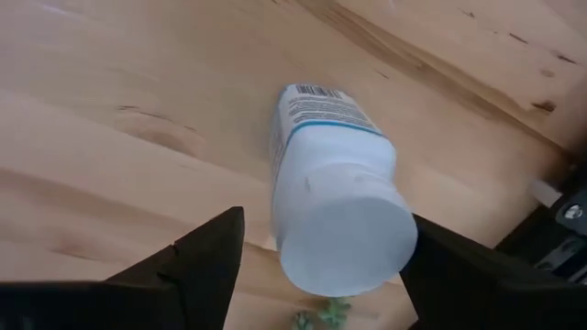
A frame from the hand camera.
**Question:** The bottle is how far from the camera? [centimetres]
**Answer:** 7.5 cm.

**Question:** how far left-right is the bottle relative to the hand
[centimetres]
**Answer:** Should be 0.3 cm right.

